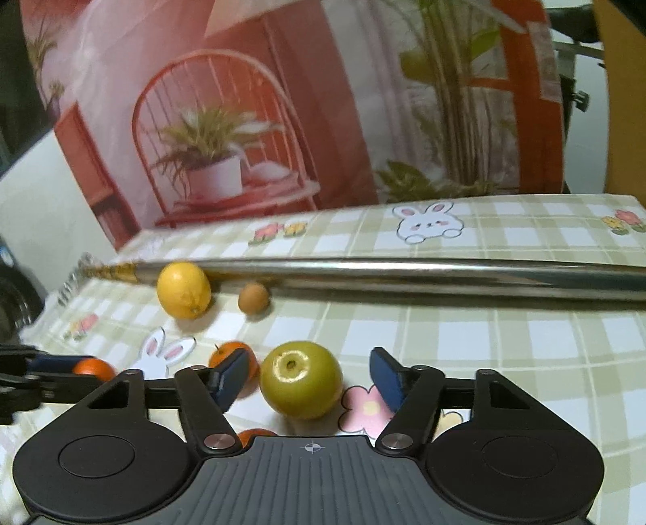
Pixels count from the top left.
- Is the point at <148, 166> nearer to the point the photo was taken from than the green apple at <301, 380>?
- no
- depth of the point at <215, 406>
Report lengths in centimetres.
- 7 centimetres, roughly.
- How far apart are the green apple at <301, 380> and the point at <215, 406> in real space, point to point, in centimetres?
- Roughly 8 centimetres.
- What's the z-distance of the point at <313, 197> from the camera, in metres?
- About 0.60 metres.
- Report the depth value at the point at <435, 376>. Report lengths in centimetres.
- Roughly 9 centimetres.
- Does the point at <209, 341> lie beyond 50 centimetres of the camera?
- no
